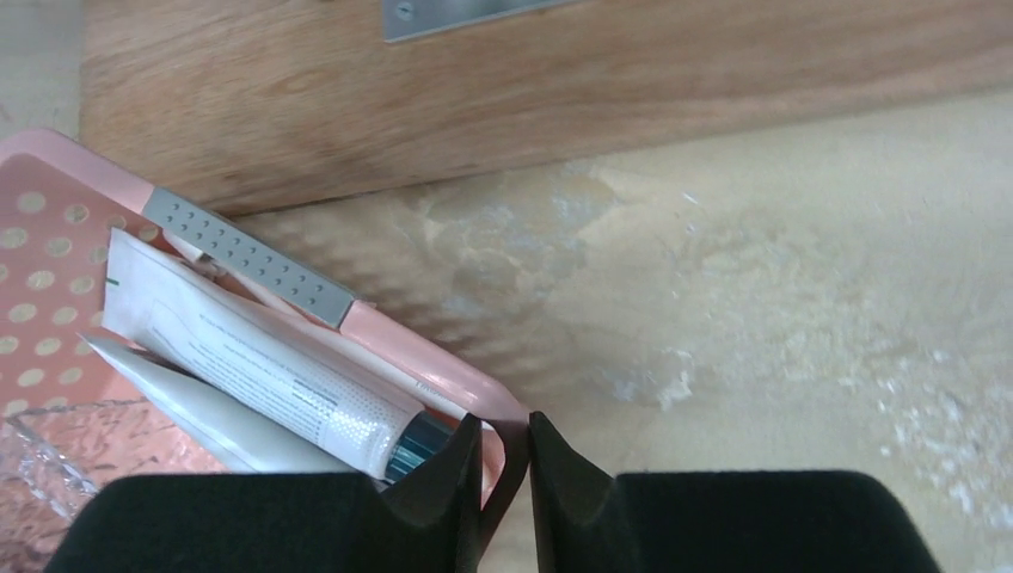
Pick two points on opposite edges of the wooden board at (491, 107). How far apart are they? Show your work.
True span ≈ 36.8 cm
Opposite edges: (83, 107), (867, 107)
Span in pixels = 867 - 83 = 784 px
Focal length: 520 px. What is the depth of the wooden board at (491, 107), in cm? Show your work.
Distance = focal length × true span / span in pixels = 520 × 36.8 / 784 = 24.4 cm
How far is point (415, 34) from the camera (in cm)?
23.2
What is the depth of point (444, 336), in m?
0.227
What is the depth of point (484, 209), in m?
0.231
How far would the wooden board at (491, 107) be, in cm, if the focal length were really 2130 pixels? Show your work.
Distance = focal length × true span / span in pixels = 2130 × 36.8 / 784 = 100.0 cm
